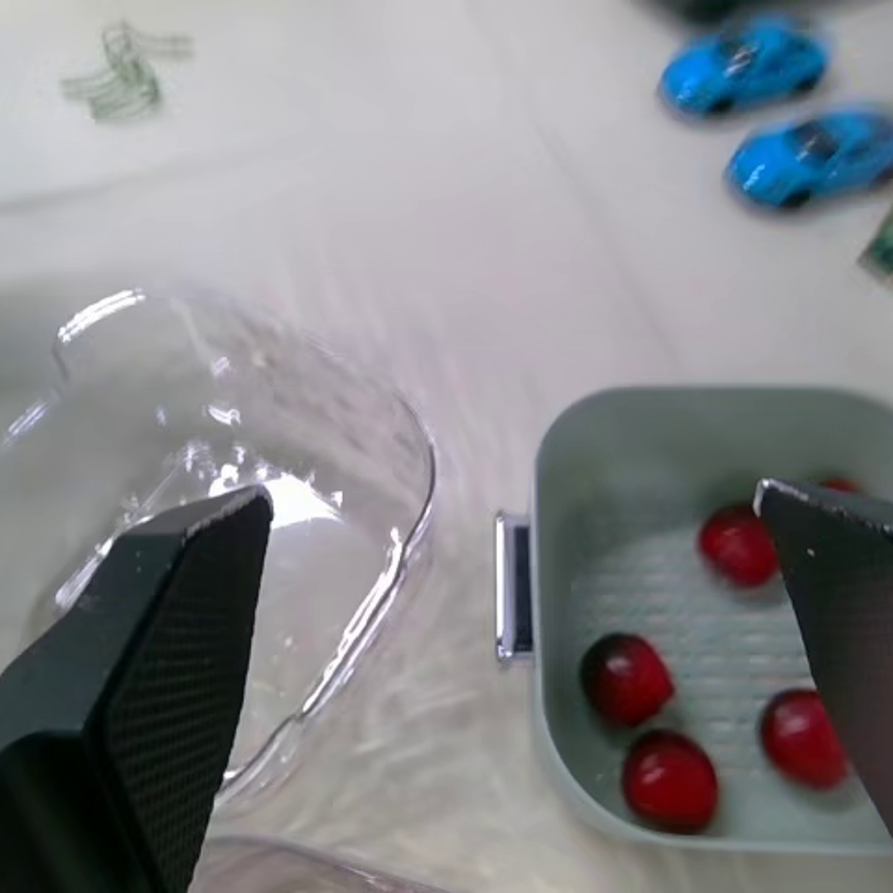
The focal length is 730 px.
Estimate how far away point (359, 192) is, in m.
0.387
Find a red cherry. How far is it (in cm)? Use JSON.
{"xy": [668, 776], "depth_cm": 22.2}
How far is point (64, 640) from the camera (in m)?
0.063
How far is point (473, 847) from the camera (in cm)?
23.6
